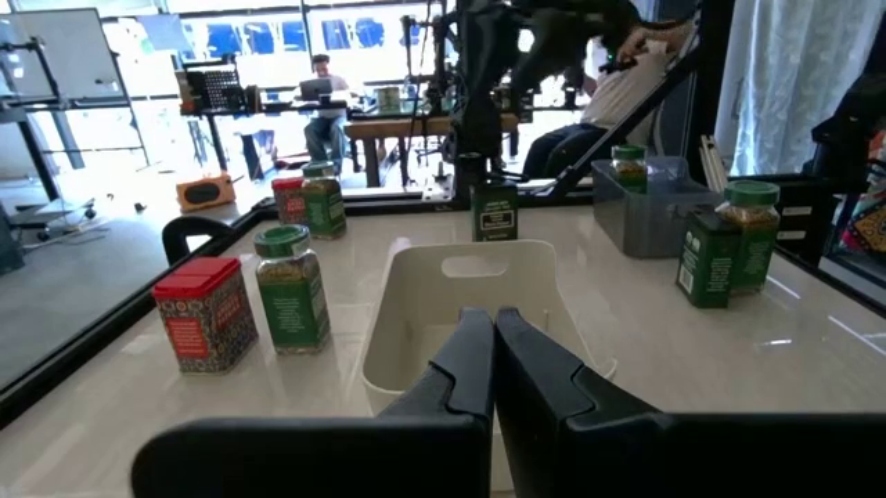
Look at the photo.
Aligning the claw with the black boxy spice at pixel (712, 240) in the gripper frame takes 0.241 metres right and 0.075 metres down.
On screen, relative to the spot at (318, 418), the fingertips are higher.
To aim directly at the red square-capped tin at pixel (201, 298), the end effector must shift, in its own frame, down.
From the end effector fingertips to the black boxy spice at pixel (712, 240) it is 0.397 metres.
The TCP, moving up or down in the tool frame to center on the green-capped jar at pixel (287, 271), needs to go 0.085 metres down.
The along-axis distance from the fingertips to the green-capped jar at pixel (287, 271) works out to 0.249 metres.
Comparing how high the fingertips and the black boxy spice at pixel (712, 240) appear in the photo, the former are lower.
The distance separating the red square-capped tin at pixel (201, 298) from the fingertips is 0.329 metres.
